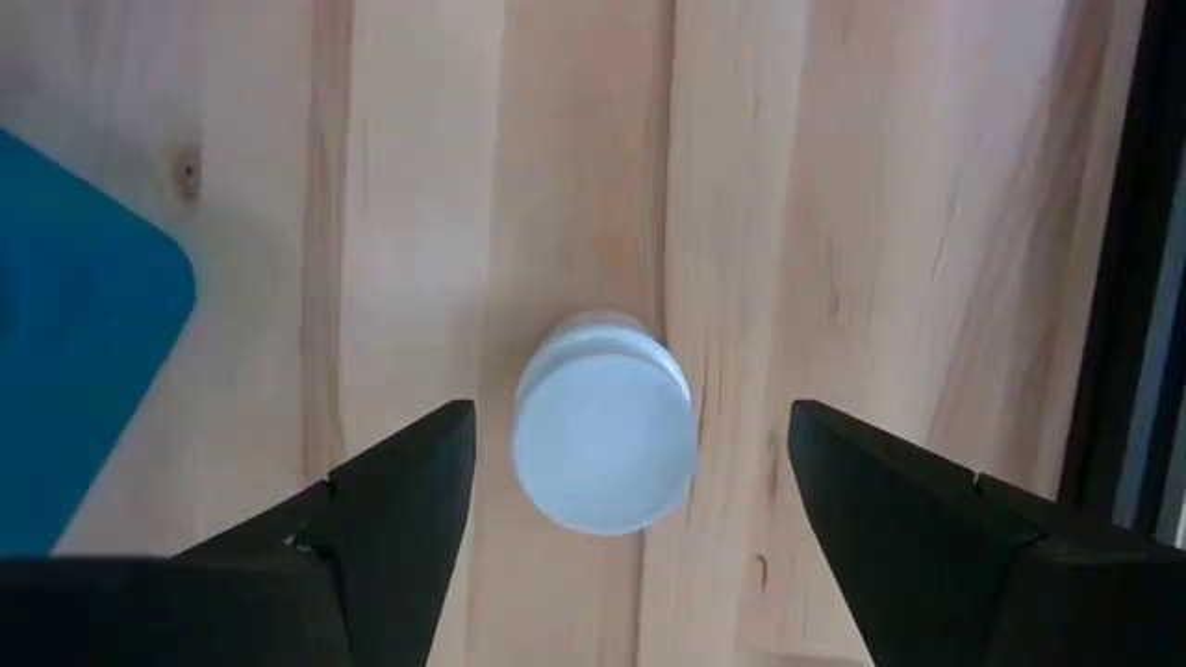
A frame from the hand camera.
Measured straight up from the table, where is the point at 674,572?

Its height is 0.0 inches.

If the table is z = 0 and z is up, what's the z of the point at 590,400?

It's 2.9 inches up.

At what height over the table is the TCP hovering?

The tips are 3.0 inches up.

